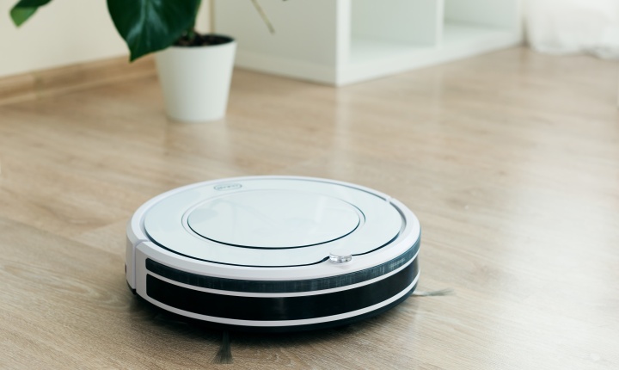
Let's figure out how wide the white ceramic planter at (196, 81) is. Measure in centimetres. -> About 15.1 cm.
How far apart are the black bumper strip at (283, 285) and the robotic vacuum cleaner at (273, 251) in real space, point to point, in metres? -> About 0.056 m.
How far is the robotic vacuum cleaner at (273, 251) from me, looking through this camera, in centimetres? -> About 140.6 cm.
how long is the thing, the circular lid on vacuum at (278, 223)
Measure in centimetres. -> About 33.0 cm.
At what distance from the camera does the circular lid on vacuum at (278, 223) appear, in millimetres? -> About 1469 mm.
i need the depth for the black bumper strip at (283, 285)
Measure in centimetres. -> About 136.3 cm.
